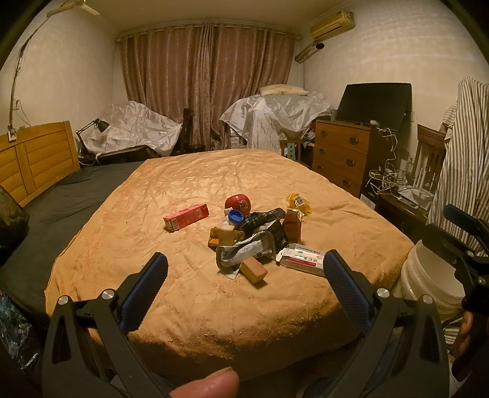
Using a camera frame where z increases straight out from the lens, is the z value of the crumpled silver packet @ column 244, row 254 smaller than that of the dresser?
Yes.

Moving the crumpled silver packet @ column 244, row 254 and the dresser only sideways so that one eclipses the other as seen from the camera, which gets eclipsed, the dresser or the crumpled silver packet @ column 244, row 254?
The dresser.

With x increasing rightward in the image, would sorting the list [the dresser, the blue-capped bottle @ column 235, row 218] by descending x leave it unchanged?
Yes.

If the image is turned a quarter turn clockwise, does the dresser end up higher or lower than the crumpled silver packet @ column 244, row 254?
Lower.

